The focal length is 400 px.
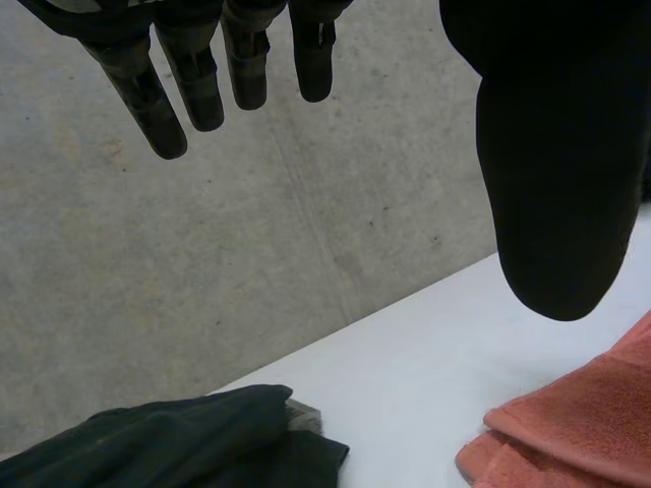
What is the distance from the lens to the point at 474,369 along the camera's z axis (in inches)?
16.62

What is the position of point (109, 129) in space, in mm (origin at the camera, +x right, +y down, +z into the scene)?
(-323, -175, 589)

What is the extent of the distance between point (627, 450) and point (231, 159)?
0.587 meters

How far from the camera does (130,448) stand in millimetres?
277

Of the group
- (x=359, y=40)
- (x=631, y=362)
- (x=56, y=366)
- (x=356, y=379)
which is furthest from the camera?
(x=359, y=40)

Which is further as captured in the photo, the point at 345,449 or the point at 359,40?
the point at 359,40

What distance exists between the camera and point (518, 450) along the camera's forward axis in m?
0.279

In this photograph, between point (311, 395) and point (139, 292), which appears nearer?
point (311, 395)

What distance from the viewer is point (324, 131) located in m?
0.686

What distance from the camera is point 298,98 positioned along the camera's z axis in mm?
670

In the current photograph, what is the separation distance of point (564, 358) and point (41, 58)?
2.488 feet

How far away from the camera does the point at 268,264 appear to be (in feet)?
2.190

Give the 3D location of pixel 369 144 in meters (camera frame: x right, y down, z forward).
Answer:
(0.077, -0.183, 0.711)

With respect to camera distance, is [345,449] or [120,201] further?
[120,201]

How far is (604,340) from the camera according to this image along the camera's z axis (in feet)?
1.271

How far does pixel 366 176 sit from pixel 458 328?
0.316m

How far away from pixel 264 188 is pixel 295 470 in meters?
0.436

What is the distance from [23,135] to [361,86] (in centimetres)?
52.5

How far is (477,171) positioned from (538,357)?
46.7cm

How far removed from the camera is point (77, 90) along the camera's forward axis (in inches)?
22.65

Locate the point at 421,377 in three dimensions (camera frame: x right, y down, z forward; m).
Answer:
(0.106, 0.146, 0.445)

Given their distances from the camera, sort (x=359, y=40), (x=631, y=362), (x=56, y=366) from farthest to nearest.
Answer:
(x=359, y=40) > (x=56, y=366) > (x=631, y=362)

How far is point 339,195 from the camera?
2.293 feet
